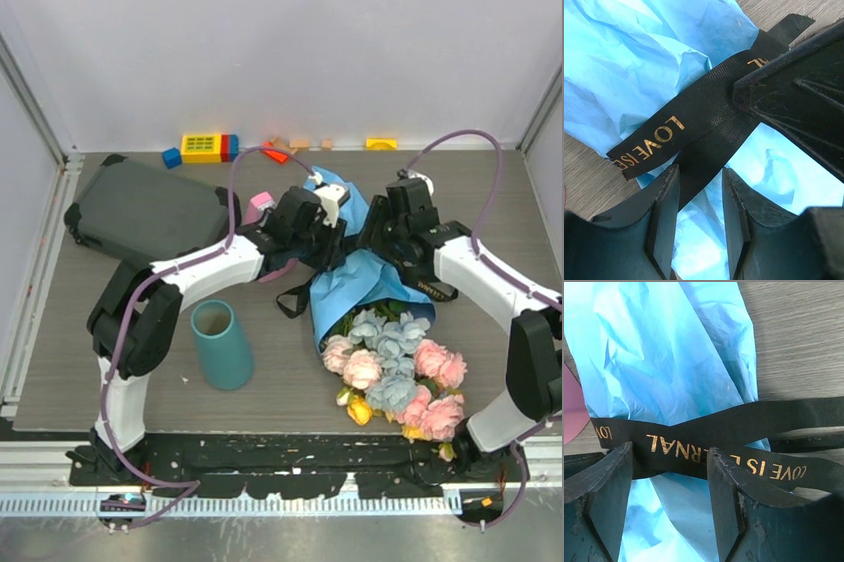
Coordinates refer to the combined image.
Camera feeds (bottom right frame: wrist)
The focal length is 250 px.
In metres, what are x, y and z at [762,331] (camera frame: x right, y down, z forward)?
(0.051, -0.081, 0.232)

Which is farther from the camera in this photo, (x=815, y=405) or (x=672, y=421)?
(x=815, y=405)

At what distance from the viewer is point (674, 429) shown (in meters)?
0.151

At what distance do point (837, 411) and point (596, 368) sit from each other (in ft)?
0.647

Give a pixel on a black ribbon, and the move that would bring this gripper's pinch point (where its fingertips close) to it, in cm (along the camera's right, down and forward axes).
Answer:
(752, 431), offset (5.3, -1.1, 2.4)

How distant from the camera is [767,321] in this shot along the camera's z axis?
0.753 feet

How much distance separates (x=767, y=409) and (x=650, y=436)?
85mm

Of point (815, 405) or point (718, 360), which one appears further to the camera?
point (815, 405)

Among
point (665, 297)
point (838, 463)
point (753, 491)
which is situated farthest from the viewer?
point (838, 463)

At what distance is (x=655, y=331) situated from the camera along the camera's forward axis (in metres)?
0.163

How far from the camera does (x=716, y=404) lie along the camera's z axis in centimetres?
16.8

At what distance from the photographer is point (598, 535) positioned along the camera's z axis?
3.03 inches

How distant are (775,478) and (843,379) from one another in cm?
11.5

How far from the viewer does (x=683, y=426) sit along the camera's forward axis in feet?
0.501

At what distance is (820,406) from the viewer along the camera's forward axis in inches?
8.90

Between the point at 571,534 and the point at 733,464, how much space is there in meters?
0.073

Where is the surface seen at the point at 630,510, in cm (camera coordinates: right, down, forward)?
(-5.9, 7.0, 19.3)

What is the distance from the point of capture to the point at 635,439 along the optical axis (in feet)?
0.500
